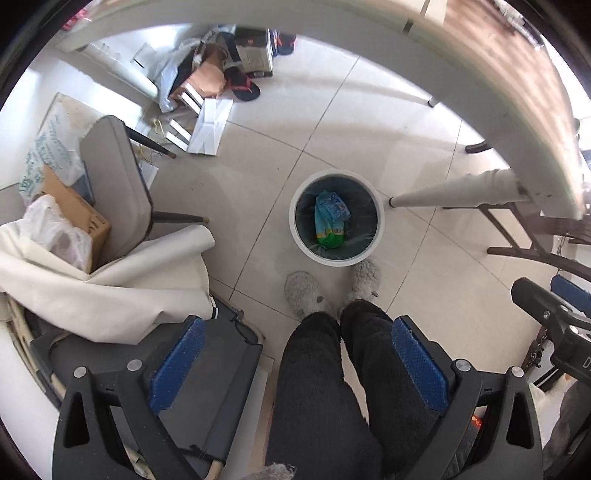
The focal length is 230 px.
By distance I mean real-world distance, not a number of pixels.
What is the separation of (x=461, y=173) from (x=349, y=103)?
599 mm

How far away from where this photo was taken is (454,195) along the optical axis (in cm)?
42.0

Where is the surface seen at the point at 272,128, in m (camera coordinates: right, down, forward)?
(-0.100, -0.478, 0.800)

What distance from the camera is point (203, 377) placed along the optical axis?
0.465m

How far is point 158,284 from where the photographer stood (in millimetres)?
526

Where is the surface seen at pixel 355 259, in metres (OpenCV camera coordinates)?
(0.148, 0.023, 0.572)

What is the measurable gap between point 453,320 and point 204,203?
122.1 cm

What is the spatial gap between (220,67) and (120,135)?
584 mm

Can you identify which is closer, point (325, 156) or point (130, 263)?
point (130, 263)

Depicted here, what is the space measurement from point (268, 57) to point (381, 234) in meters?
0.768

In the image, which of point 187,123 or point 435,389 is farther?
point 187,123

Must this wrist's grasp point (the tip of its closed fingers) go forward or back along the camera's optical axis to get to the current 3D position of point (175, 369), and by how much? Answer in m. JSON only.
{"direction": "back", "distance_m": 0.059}

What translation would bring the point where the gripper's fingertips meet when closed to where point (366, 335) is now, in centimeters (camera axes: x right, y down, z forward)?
(16.9, 17.5, 38.7)

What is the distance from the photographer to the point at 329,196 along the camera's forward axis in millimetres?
696

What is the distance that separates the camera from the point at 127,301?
365 mm

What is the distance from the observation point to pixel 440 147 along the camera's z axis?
2.633 feet

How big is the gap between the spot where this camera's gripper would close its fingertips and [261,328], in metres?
0.797

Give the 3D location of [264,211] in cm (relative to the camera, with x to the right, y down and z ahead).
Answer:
(-12.4, -14.2, 82.7)

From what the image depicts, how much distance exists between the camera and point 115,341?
13.13 inches

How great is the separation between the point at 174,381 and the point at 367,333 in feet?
1.736

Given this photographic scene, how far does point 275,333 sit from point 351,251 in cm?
46.8

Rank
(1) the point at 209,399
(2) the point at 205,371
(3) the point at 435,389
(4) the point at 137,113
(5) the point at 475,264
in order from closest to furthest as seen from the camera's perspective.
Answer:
(3) the point at 435,389 → (1) the point at 209,399 → (2) the point at 205,371 → (4) the point at 137,113 → (5) the point at 475,264

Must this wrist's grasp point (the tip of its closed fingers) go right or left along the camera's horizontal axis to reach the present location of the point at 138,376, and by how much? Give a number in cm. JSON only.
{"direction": "left", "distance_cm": 5.5}

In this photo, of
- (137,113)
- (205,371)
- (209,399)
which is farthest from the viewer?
(137,113)

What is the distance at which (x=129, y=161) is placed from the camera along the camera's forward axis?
404mm

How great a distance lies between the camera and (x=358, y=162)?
81.2 cm

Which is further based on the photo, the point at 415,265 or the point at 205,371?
the point at 415,265
